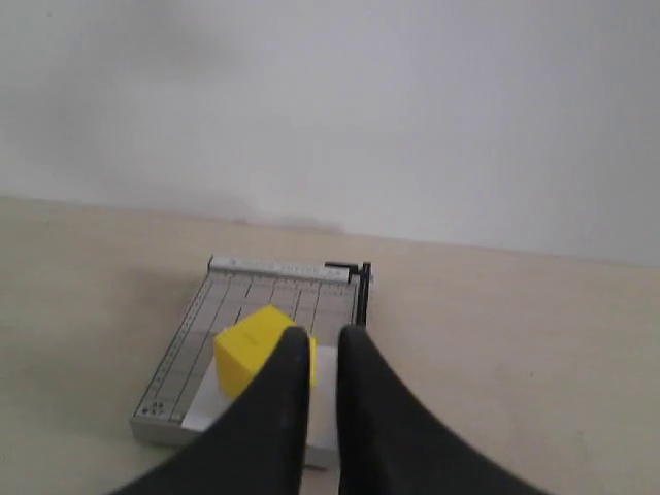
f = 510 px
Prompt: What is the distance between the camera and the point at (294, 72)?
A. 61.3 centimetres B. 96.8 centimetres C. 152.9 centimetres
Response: A

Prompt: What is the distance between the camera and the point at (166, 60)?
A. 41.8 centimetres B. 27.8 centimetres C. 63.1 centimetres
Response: C

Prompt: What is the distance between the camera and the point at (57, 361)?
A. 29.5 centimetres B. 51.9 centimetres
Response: B

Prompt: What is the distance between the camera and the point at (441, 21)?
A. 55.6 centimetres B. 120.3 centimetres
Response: A

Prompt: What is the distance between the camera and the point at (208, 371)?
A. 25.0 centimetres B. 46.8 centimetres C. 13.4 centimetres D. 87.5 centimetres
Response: B

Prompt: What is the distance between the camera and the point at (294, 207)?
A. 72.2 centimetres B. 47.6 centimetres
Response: A

